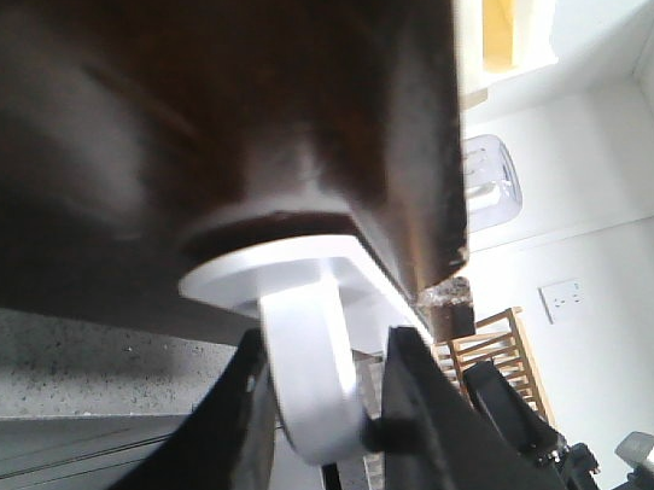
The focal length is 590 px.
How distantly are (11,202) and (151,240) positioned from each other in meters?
0.019

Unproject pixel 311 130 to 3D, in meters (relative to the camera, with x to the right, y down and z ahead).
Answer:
(-0.002, -0.012, 0.061)

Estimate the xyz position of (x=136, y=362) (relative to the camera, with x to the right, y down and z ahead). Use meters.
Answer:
(-0.092, 0.057, 0.295)

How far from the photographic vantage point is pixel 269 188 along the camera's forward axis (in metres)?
0.073

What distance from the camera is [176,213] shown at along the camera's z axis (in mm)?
75

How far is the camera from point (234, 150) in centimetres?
6.3

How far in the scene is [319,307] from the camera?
0.102 m

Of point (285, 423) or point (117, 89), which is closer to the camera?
point (117, 89)

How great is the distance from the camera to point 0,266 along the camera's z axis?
85mm

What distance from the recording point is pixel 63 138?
0.058 meters

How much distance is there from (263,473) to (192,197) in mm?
53

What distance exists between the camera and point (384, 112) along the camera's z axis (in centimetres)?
6.4

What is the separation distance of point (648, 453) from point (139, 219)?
489 mm

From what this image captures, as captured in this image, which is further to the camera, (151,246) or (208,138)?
(151,246)

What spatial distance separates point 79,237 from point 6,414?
179mm

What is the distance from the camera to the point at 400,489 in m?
0.101

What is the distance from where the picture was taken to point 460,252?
0.124 meters

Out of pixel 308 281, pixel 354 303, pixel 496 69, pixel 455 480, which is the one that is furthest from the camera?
pixel 496 69

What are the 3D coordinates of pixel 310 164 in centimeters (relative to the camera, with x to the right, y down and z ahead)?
(-0.2, -0.9, 6.9)

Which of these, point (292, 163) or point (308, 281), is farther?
point (308, 281)

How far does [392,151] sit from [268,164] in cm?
1.5

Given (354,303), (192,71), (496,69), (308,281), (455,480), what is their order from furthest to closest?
(496,69) → (354,303) → (308,281) → (455,480) → (192,71)

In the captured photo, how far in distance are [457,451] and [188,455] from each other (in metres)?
0.034
